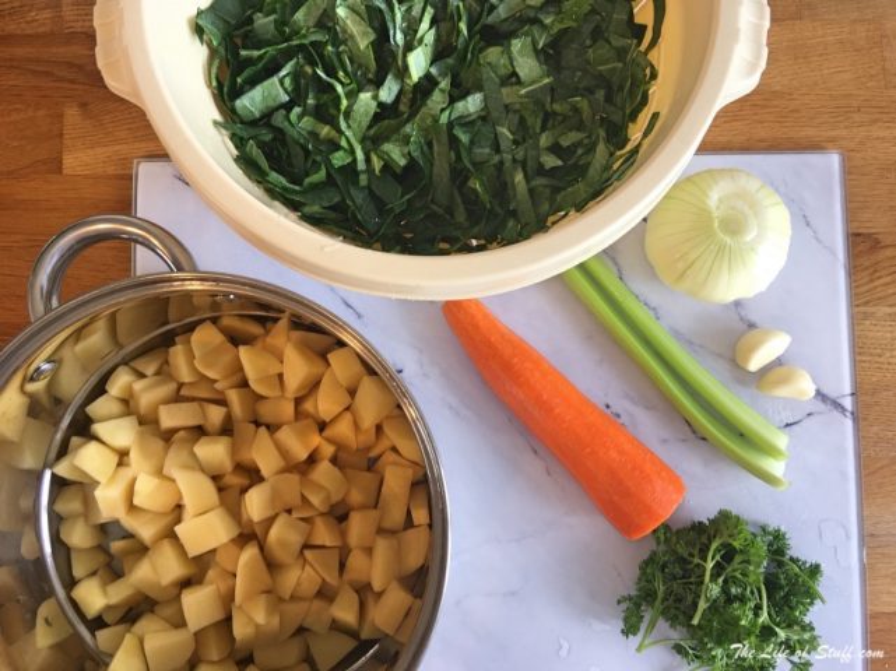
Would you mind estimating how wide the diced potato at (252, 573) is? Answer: 1.8cm, roughly.
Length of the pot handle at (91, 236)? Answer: That's around 7.5cm.
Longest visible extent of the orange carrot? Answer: About 16.9cm.
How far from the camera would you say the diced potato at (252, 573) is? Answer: Maybe 66.5cm.
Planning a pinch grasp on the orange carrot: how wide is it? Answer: 3.4cm, roughly.
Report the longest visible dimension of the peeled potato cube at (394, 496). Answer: Around 3.4cm, longest side.
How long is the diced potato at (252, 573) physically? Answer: Roughly 3.1cm at its longest.
